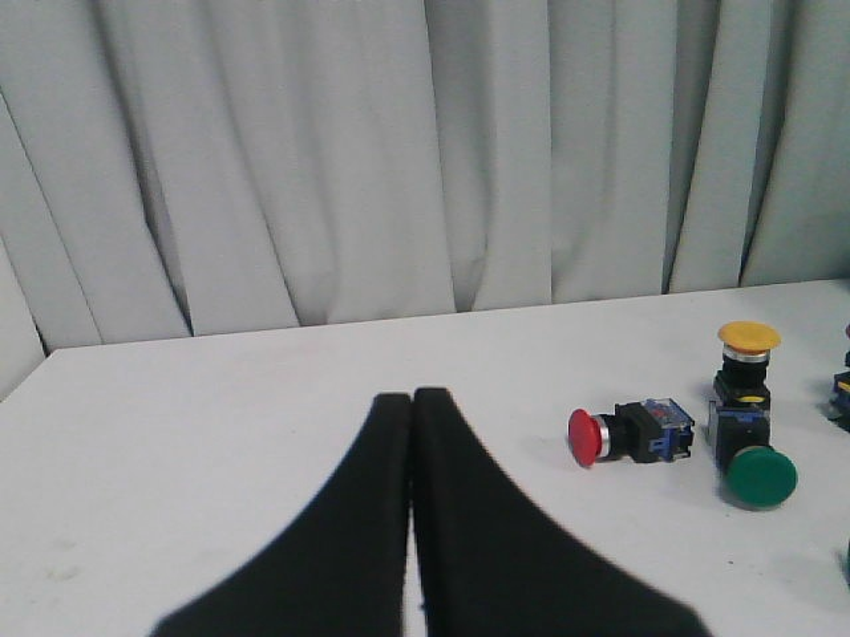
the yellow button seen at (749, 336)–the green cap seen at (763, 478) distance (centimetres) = 10
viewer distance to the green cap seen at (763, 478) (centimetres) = 38
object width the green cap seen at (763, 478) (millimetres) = 37
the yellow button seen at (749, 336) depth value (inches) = 17
